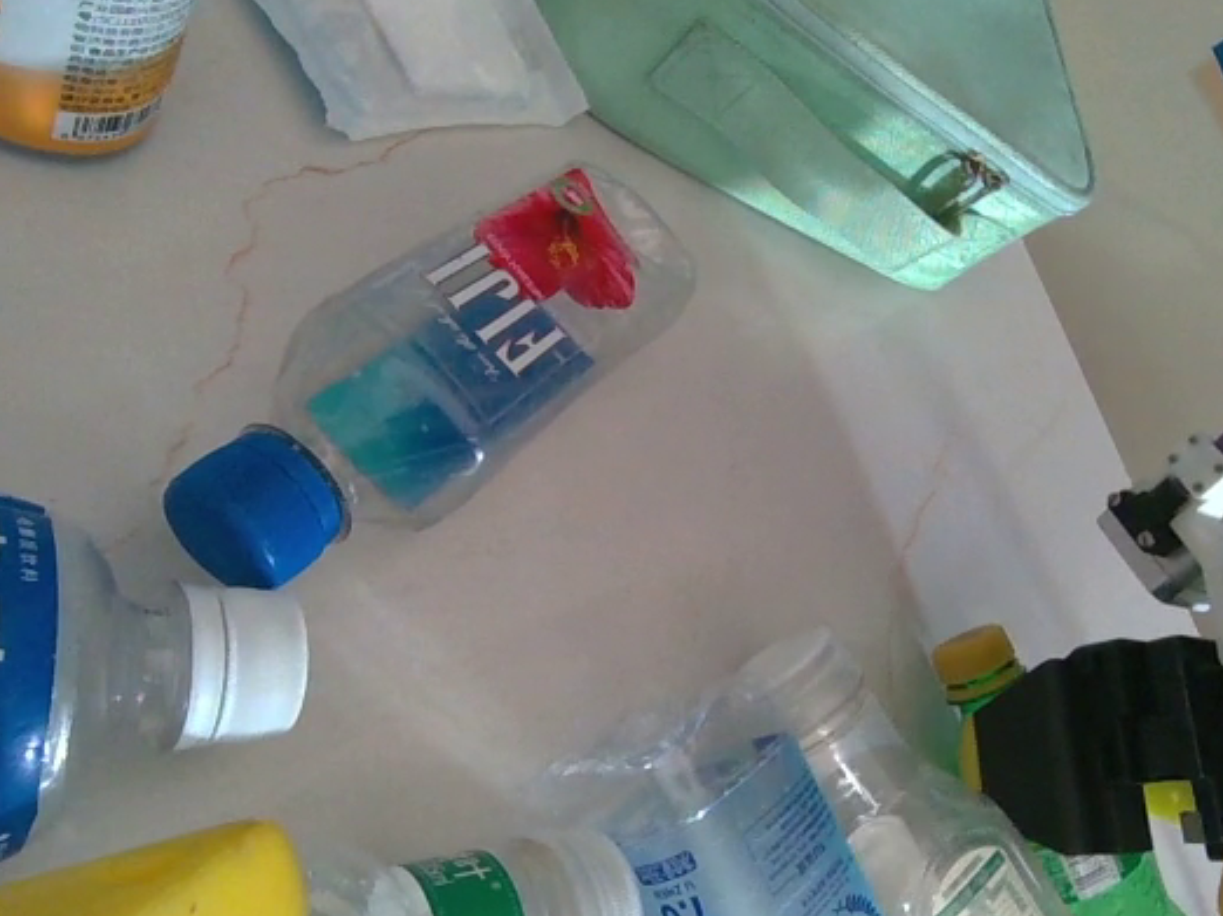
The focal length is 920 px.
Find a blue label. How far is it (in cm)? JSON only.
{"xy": [26, 593], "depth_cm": 13.8}
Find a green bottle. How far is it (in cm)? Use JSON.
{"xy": [1121, 900], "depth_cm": 31.1}
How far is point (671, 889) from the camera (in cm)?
21.6
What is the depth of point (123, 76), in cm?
20.2
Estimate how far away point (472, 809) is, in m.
0.237
